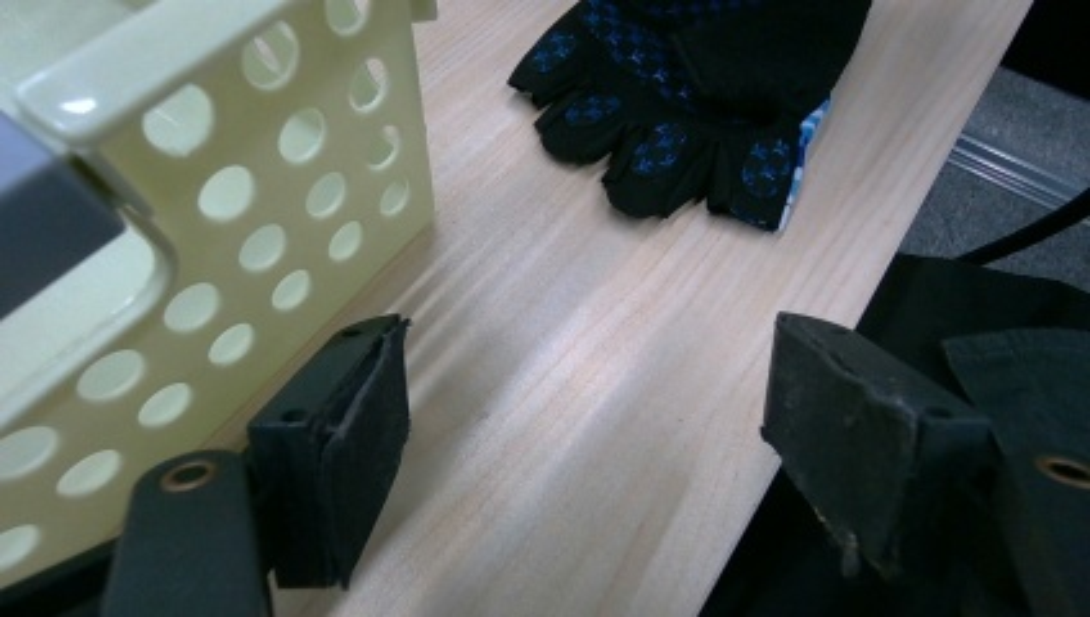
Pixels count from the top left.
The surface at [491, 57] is 0.0 cm above the work surface.
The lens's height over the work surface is 12.2 cm.
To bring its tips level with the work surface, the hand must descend 1.9 cm.
